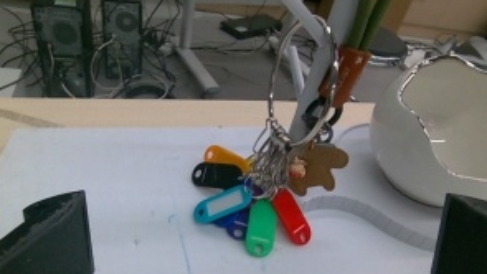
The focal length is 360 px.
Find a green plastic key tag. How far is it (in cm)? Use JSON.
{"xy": [261, 231], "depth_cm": 26.8}
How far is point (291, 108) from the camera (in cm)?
46.5
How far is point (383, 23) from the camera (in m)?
2.085
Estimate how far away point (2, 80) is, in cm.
120.0
